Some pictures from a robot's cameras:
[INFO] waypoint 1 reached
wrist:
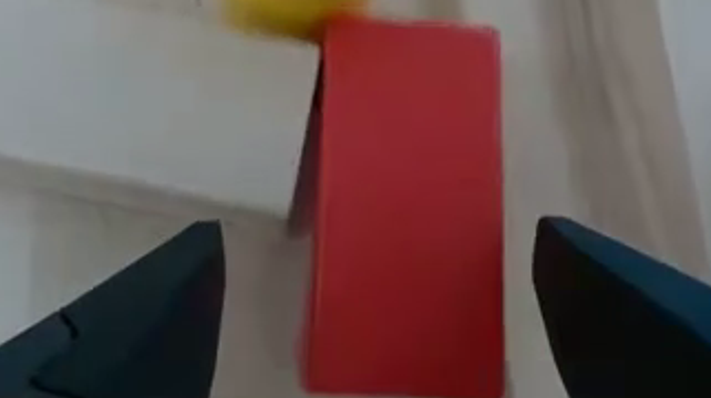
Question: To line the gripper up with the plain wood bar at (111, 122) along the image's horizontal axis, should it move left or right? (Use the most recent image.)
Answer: Left.

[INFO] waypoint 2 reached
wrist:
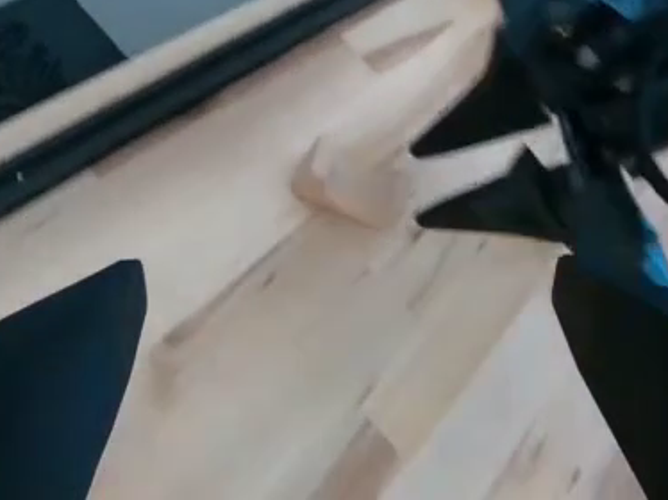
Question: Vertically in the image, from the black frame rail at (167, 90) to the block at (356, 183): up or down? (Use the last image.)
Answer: Down.

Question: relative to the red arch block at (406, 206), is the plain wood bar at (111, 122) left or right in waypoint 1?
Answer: Left.

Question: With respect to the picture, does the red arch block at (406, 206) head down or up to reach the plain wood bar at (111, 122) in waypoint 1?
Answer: Up.

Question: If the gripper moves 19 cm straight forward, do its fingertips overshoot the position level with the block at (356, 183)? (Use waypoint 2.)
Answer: Nope.

